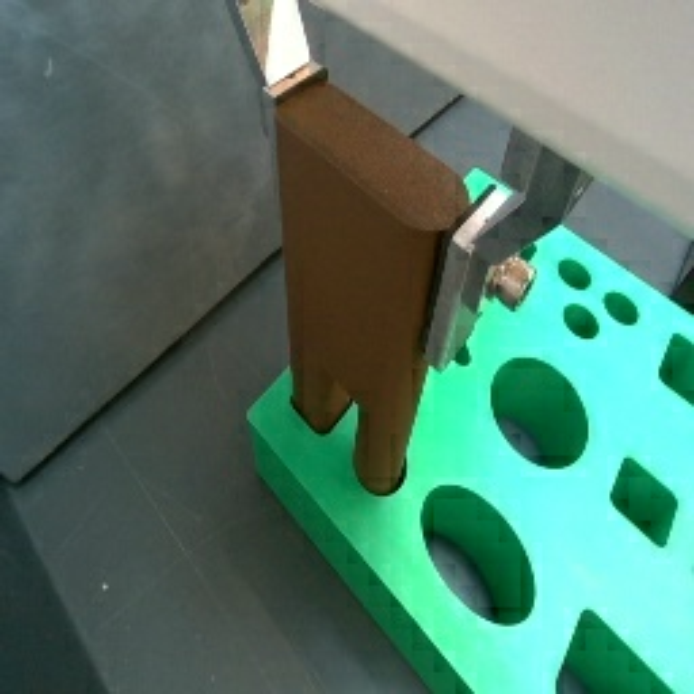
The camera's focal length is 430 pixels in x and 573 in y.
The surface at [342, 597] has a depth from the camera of 226 mm.
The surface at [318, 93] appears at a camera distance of 137 mm.
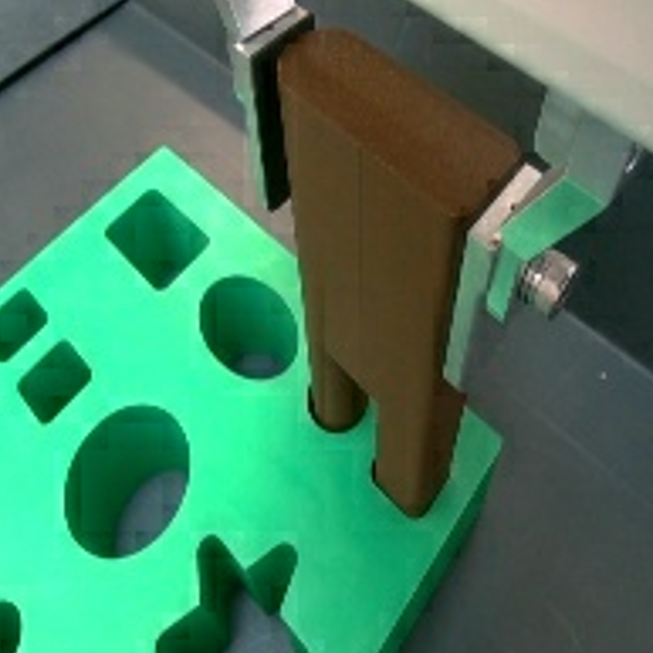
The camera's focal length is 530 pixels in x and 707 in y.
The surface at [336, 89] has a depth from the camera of 129 mm.
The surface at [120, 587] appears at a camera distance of 198 mm.
